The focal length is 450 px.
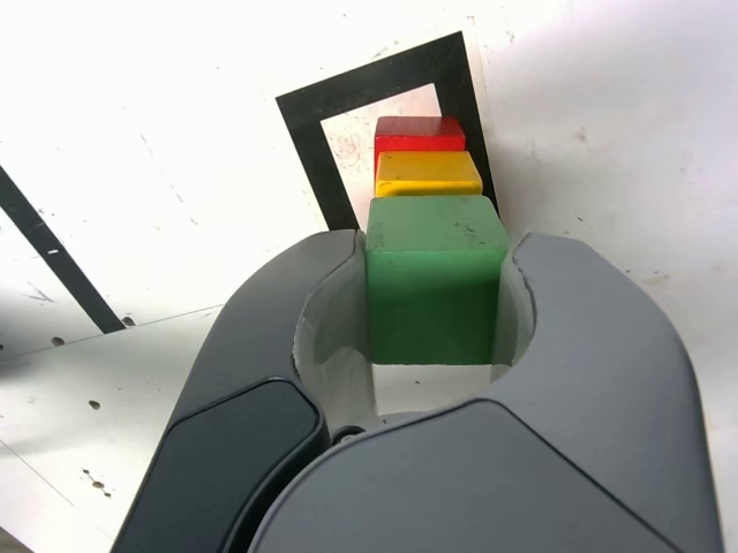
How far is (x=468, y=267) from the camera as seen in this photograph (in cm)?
11.4

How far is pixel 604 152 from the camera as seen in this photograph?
9.26 inches

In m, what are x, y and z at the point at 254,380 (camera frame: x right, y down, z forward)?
(-0.018, 0.017, 0.075)

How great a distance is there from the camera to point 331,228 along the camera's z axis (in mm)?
269

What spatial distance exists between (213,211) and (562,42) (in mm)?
205

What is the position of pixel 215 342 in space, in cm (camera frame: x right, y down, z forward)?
(-2.8, 1.2, 8.4)

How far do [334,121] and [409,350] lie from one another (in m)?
0.153

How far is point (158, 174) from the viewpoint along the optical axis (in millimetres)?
257

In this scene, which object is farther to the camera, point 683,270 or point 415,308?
point 683,270

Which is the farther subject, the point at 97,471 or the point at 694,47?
the point at 97,471

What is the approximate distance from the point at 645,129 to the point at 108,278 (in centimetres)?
33.1

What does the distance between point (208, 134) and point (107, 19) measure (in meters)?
0.068

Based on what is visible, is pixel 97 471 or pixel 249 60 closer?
pixel 249 60

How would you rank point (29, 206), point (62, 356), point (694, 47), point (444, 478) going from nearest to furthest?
point (444, 478) < point (694, 47) < point (29, 206) < point (62, 356)

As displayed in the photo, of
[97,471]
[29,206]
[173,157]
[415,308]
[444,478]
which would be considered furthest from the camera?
[97,471]

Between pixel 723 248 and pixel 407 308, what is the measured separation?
24.3cm

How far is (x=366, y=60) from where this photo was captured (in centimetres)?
22.0

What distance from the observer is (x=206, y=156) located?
250mm

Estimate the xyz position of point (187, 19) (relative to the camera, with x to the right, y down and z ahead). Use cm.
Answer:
(-8.6, -12.5, 21.5)

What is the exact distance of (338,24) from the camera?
21.2cm

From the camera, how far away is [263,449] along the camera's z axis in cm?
6.4

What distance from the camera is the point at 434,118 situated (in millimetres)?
228

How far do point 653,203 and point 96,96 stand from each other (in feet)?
1.010
